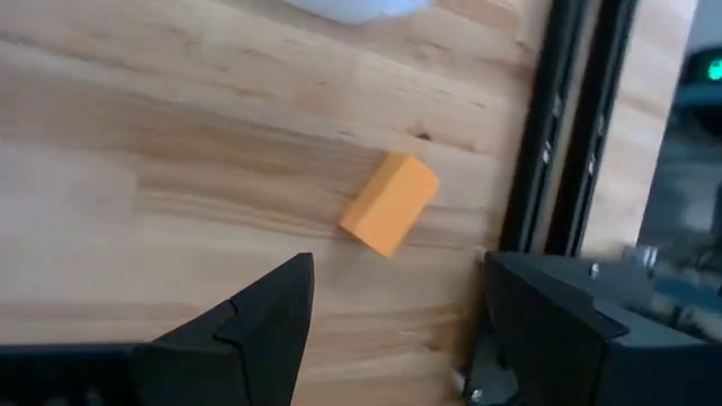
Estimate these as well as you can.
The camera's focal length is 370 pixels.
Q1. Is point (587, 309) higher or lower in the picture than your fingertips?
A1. Lower.

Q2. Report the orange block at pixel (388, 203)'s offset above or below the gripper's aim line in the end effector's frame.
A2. Down by 2.3cm.

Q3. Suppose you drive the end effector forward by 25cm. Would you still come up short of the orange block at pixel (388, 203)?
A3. No.

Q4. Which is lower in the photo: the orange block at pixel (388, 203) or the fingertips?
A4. The fingertips.

